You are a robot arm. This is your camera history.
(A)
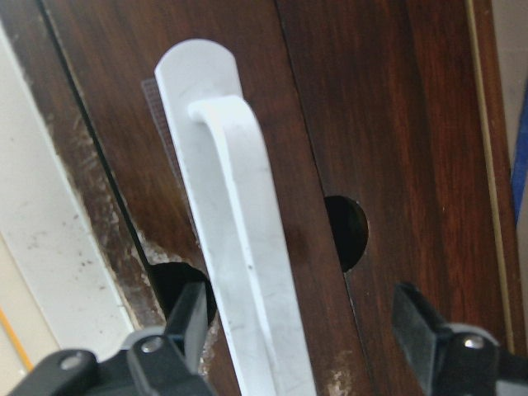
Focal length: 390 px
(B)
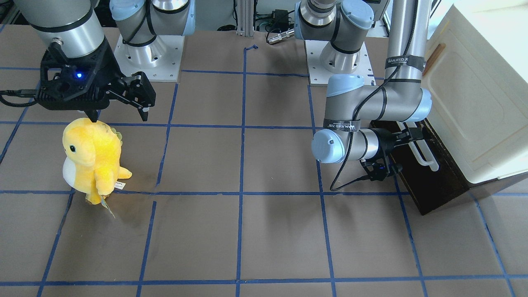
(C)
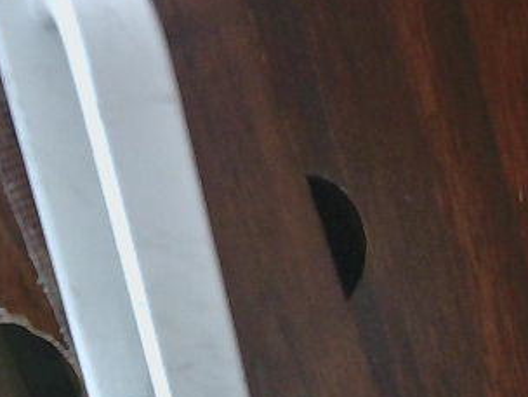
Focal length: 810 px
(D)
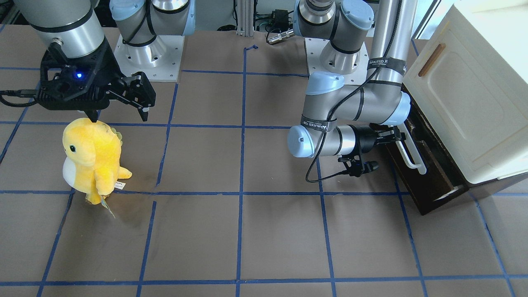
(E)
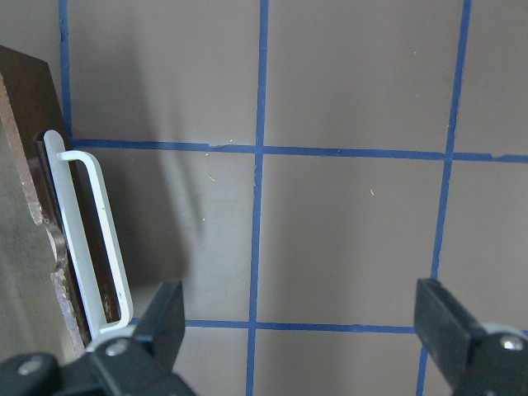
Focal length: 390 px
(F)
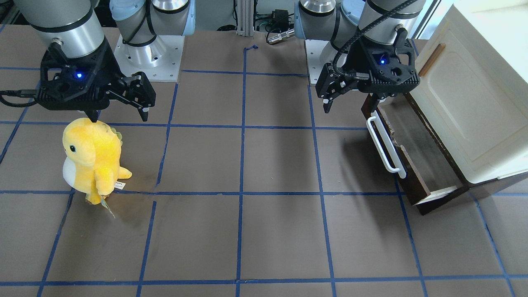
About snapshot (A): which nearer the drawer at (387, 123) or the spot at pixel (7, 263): the spot at pixel (7, 263)
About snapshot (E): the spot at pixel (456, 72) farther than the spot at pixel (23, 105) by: 11.7cm
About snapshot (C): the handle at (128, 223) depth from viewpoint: 12.1cm
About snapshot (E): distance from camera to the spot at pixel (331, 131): 47.4cm
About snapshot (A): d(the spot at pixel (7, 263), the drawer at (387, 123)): 16.4cm
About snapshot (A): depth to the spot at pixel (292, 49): 15.7cm
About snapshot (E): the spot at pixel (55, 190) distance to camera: 35.0cm
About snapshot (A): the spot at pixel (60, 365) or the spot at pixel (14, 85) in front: the spot at pixel (60, 365)
